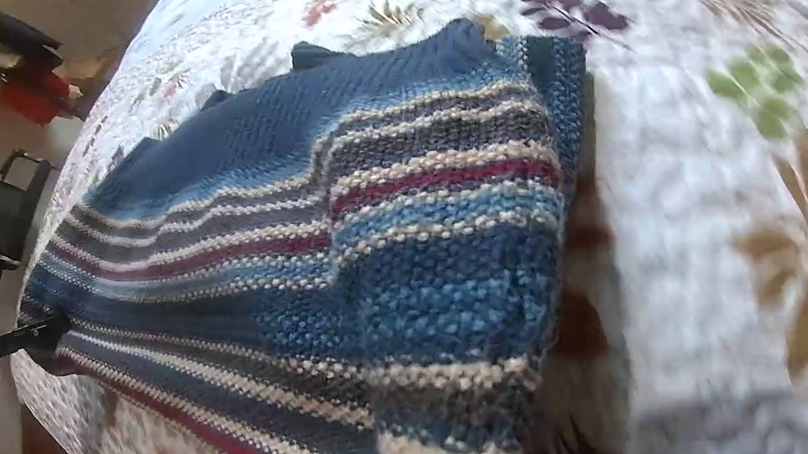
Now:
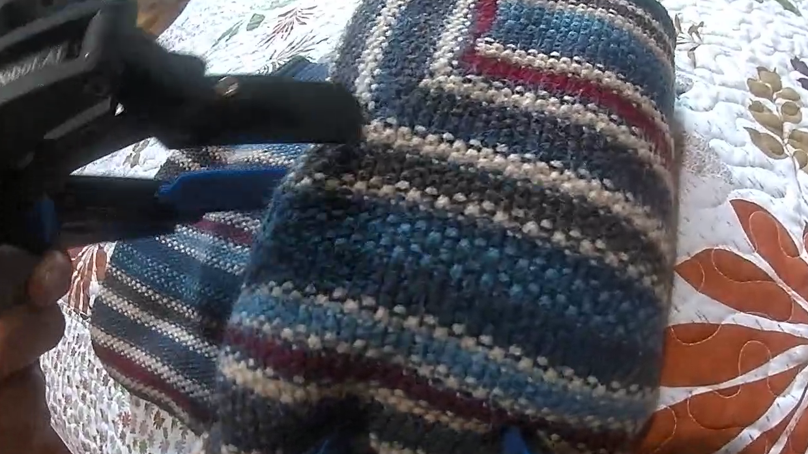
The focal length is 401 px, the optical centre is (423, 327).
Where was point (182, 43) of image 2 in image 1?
[115, 104]
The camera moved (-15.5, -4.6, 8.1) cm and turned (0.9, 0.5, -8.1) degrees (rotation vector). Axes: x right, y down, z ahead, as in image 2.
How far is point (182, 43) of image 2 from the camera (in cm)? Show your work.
In image 1: (115, 104)
Lens distortion: too large to triangulate
Depth by eye ≈ 46.5 cm
